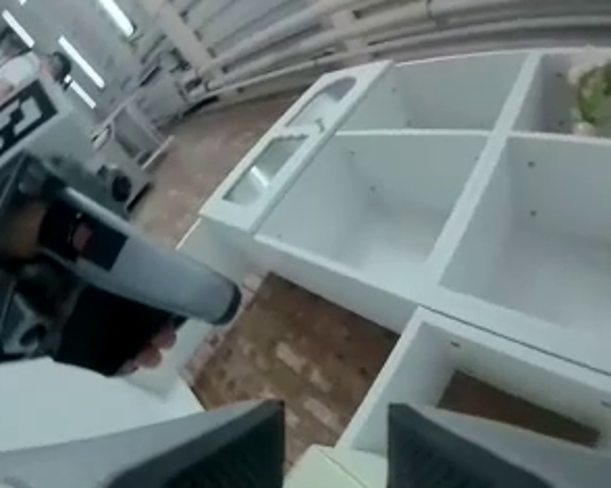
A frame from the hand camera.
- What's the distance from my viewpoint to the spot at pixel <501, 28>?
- 1083 mm
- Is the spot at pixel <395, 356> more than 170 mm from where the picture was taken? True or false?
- True
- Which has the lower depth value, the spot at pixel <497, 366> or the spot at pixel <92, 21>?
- The spot at pixel <497, 366>
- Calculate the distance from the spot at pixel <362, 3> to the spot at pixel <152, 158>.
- 2955 mm
